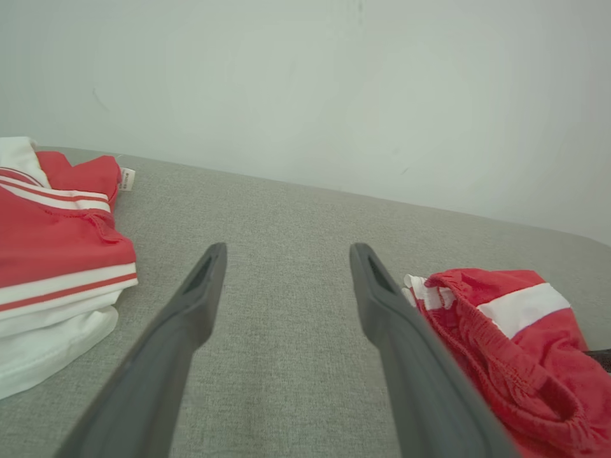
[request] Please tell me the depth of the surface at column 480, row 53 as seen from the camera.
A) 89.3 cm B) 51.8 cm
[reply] B) 51.8 cm
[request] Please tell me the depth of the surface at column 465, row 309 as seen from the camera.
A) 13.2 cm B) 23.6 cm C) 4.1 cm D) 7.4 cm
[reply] B) 23.6 cm
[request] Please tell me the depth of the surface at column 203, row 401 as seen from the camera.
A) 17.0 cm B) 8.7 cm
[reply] A) 17.0 cm
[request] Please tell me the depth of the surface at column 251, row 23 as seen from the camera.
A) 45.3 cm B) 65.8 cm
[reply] A) 45.3 cm
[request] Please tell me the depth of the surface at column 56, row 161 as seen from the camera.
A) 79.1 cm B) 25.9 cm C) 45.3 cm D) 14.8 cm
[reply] B) 25.9 cm
